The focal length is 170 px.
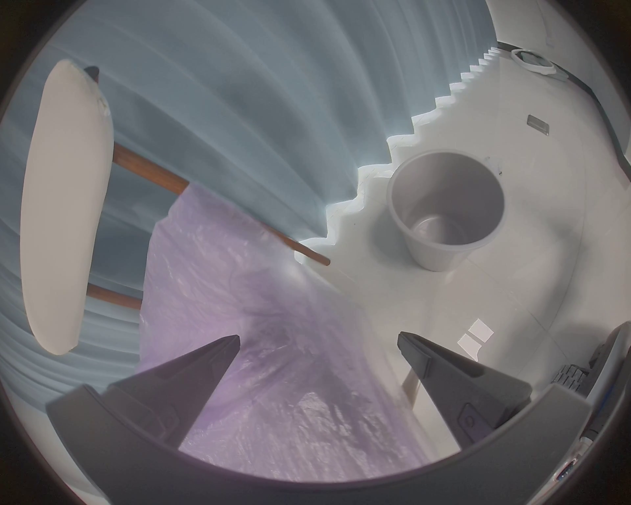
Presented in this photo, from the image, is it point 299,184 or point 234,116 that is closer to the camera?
point 234,116

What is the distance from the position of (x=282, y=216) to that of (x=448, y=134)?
0.780 m

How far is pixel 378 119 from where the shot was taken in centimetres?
44.3

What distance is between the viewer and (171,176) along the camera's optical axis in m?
0.214

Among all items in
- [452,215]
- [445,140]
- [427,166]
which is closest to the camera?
[427,166]

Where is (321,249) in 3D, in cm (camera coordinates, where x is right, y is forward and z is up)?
(2.5, 69.4, 1.8)

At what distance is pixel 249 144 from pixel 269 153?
0.075m

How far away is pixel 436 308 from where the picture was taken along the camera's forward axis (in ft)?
1.307

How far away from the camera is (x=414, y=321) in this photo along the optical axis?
421 mm

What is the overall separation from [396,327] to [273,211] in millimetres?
517

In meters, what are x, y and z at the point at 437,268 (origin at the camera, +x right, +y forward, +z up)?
(0.324, 0.395, -0.041)

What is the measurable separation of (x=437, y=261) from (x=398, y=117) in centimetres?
62.1

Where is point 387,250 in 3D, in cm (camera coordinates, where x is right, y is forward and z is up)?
(23.6, 53.7, 1.0)

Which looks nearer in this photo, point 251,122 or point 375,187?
point 251,122

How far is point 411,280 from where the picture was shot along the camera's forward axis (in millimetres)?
463

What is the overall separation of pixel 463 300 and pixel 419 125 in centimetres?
78.0

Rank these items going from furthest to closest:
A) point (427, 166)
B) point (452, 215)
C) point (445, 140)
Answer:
point (445, 140), point (452, 215), point (427, 166)

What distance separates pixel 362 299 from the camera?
533 mm

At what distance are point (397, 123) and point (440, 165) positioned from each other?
17.49 inches

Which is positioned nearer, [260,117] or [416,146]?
[260,117]

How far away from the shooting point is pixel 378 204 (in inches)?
24.16

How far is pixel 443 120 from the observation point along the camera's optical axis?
54.2 centimetres

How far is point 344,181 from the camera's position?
1.879 feet
